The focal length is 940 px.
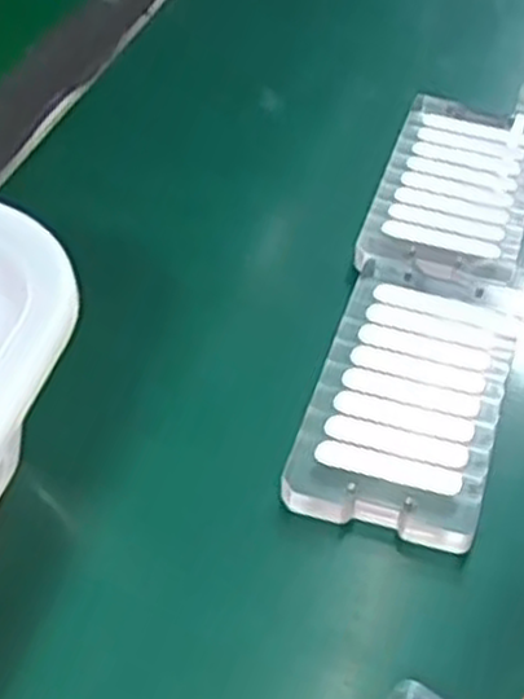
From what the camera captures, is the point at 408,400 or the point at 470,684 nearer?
the point at 470,684

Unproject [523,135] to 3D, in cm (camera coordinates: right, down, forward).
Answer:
(12.6, -10.2, 45.2)

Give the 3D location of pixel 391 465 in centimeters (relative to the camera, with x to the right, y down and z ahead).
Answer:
(4.5, 4.1, 32.5)

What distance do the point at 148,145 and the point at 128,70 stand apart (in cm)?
4.7

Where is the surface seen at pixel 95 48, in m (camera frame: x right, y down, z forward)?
(-0.082, -0.151, 0.508)

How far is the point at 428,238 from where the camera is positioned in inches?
15.79

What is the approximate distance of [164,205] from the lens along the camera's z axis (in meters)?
0.45

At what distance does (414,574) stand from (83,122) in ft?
0.94

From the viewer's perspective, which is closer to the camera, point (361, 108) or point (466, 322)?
point (466, 322)

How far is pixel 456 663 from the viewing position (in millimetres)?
282

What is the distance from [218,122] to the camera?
48.5 centimetres

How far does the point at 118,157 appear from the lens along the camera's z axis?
1.550ft

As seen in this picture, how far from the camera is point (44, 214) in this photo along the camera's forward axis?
17.35 inches

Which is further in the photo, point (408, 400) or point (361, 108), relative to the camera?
point (361, 108)

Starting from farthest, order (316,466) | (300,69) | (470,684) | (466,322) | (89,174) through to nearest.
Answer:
(300,69)
(89,174)
(466,322)
(316,466)
(470,684)

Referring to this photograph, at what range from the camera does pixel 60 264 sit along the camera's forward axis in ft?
0.96

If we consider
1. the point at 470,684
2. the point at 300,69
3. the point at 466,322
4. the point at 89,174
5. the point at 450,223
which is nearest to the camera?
the point at 470,684

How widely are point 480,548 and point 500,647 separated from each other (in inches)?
1.48

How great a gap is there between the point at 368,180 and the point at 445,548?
20.4 cm

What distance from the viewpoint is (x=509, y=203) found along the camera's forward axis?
41.8 centimetres

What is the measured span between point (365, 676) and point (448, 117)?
283 millimetres

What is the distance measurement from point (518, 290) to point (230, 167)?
156 mm

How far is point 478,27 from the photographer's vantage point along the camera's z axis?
52.7 cm
